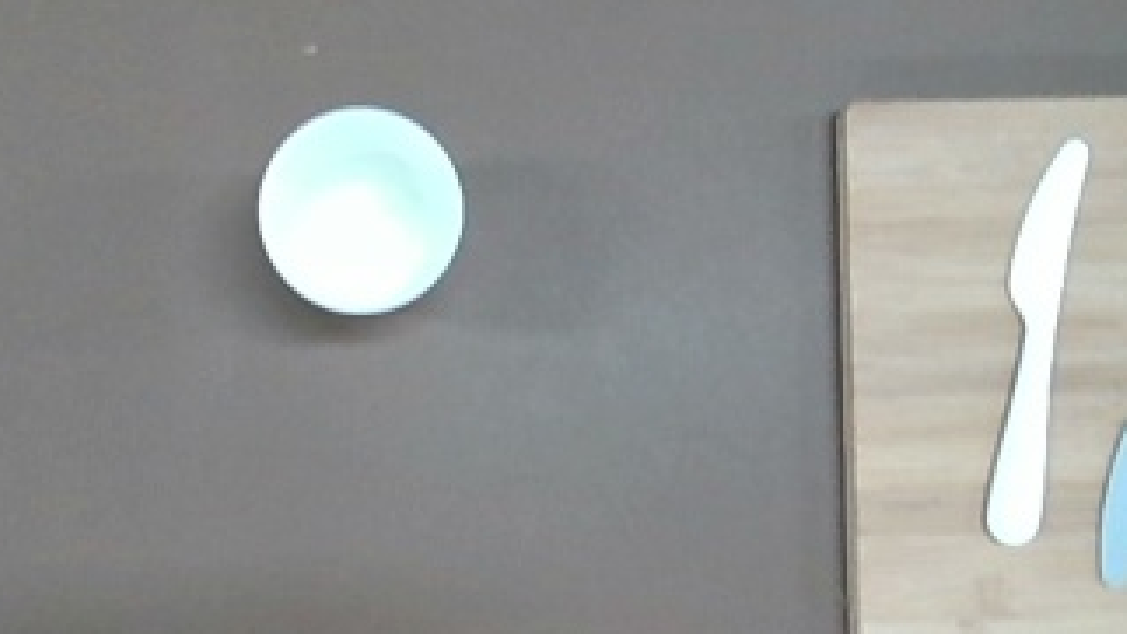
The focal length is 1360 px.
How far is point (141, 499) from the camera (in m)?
0.585
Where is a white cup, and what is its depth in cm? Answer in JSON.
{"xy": [358, 190], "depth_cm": 54.5}
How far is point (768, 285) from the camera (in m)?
0.588
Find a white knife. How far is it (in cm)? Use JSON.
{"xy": [1044, 243], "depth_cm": 57.3}
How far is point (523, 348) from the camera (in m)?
0.588
